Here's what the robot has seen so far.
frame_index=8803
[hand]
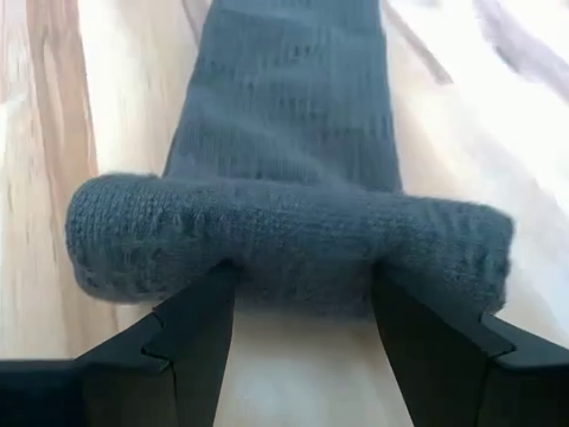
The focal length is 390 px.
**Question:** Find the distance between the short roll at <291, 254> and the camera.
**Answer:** 107 mm, roughly.

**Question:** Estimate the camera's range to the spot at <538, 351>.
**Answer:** It's roughly 61 mm from the lens.

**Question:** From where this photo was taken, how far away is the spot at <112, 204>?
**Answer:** I'd estimate 107 mm.

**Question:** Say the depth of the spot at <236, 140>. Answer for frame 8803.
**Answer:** Roughly 165 mm.

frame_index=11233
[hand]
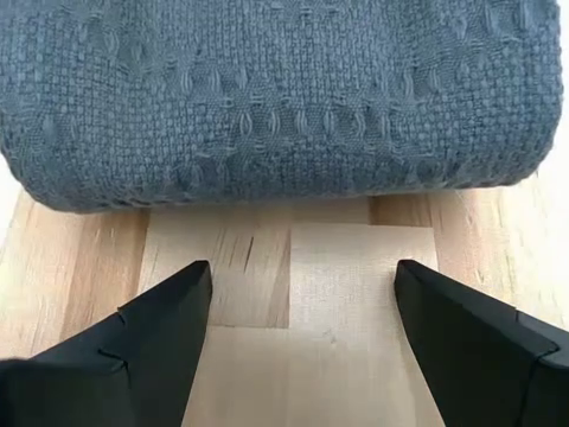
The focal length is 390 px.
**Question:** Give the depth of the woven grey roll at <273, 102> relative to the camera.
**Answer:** I'd say 85 mm.

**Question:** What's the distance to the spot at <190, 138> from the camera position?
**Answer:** Looks like 85 mm.

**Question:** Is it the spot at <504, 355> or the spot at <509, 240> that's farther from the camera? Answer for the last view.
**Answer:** Farther: the spot at <509, 240>

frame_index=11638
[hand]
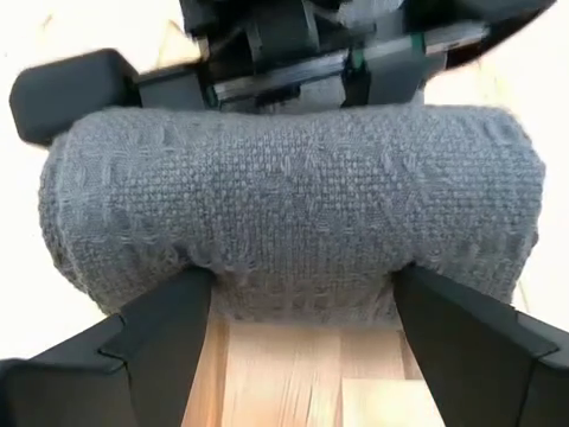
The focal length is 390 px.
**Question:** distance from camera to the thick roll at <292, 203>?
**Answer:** I'd estimate 93 mm.

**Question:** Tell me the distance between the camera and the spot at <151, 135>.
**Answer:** It's about 99 mm away.

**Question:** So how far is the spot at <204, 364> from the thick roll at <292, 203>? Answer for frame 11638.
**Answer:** About 88 mm apart.

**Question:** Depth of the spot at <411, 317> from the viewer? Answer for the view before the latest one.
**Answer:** The camera is 97 mm from the spot at <411, 317>.

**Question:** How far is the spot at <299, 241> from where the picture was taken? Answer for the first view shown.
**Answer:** About 106 mm.

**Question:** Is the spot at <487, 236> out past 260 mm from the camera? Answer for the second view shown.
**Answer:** nope

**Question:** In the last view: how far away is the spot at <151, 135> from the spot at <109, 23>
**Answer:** That's roughly 189 mm.

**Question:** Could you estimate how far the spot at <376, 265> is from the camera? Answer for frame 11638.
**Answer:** Around 99 mm.

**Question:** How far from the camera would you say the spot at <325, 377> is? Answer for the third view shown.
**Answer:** About 148 mm.

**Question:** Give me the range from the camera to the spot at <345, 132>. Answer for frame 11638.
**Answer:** I'd say 99 mm.

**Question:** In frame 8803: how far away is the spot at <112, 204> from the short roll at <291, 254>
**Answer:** They're about 52 mm apart.

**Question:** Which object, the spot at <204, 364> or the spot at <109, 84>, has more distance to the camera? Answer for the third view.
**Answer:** It would be the spot at <204, 364>.

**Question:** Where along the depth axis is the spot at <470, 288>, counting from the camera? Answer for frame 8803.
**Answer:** About 109 mm from the camera.

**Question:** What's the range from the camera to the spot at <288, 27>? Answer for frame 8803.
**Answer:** The camera is 206 mm from the spot at <288, 27>.

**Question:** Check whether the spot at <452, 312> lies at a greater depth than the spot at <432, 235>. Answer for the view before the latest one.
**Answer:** nope

